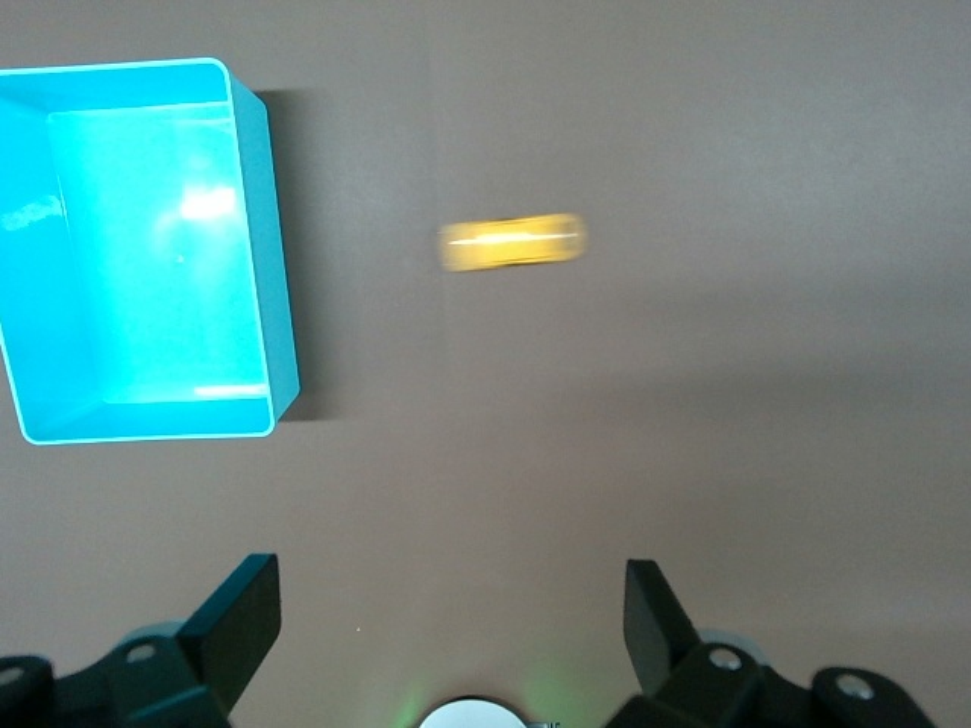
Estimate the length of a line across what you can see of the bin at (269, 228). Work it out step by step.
Actual size ~ 32.4 cm
Edges: (133, 62), (154, 439)
Size in pixels = sqrt((154 - 133)**2 + (439 - 62)**2) = 378 px
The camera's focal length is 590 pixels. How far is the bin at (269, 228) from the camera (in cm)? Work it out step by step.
Depth = focal length * actual size / size in pixels = 590 * 32.4 / 378 = 50.6 cm
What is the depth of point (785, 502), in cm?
64.8
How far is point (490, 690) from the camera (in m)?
0.710
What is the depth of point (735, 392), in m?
0.620
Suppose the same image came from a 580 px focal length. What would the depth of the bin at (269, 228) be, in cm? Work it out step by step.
Depth = focal length * actual size / size in pixels = 580 * 32.4 / 378 = 49.7 cm
